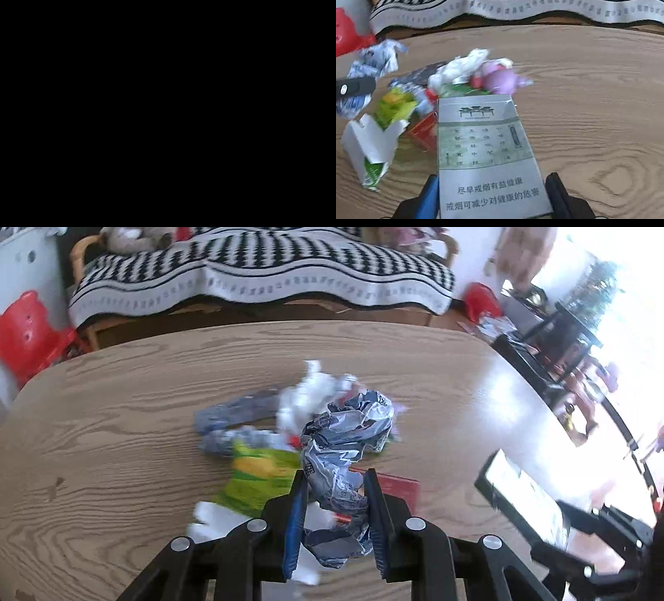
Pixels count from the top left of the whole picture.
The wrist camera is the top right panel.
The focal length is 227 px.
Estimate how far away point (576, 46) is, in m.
0.40
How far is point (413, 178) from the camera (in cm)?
25.7
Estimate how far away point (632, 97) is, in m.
0.29
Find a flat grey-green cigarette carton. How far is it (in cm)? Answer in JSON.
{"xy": [485, 155], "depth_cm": 12.2}
